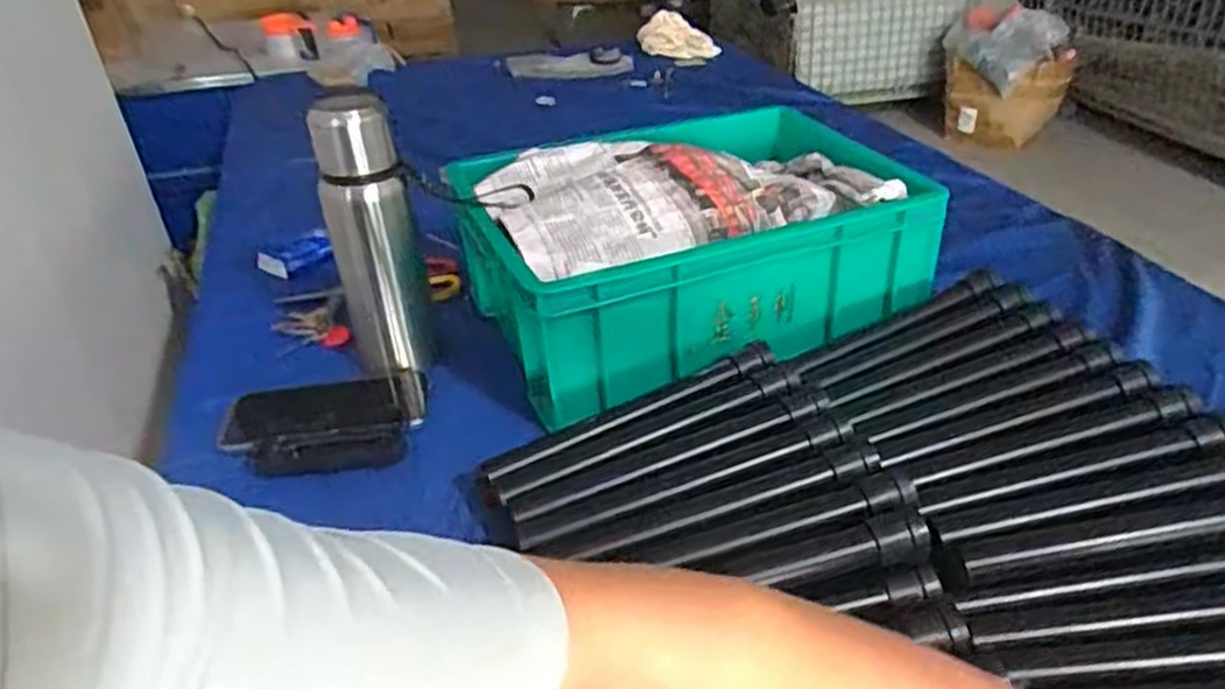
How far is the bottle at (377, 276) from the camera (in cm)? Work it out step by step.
Endpoints: (339, 90), (415, 422)
True size: about 29.5 cm
Apparent size = sqrt((415 - 339)^2 + (422 - 90)^2) = 341 px
Focal length: about 830 px
Distance from the camera = focal length * true size / apparent size = 830 * 29.5 / 341 = 71.8 cm
